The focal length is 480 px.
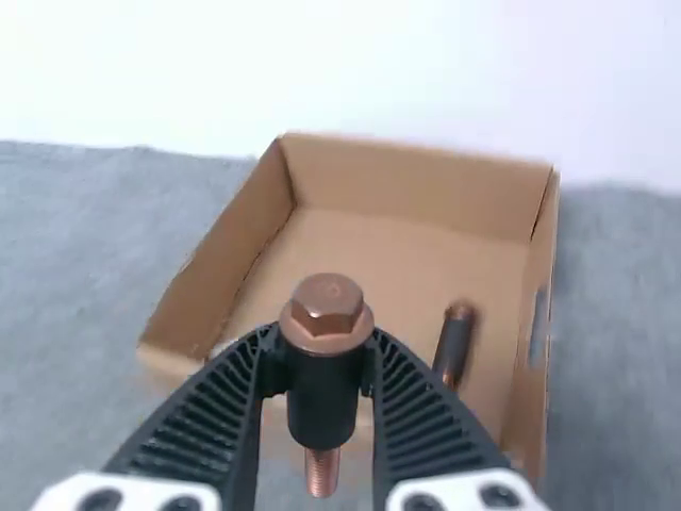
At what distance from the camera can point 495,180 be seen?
1.049ft

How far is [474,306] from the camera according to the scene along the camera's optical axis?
0.32 meters

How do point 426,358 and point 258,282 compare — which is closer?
point 426,358

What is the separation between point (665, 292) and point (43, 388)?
0.40m

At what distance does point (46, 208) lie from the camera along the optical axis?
0.42m

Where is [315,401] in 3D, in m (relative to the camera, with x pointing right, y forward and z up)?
(-0.009, 0.119, -0.036)

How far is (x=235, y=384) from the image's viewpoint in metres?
0.10

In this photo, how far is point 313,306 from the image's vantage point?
10.9 cm

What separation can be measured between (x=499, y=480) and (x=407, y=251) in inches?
11.01

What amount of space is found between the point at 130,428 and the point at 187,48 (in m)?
0.28

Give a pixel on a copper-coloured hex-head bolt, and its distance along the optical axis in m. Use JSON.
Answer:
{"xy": [327, 311], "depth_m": 0.107}

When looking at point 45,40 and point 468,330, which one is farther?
point 45,40

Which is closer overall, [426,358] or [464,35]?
[426,358]

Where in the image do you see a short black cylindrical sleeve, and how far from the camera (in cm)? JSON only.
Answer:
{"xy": [321, 409], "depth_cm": 12.1}

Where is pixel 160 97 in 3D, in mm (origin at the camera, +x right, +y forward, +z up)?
(-164, 415, 136)

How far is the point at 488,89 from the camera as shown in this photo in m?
0.35

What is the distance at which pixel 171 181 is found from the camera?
16.86 inches

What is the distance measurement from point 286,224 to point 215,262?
91mm

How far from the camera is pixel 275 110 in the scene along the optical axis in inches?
15.76
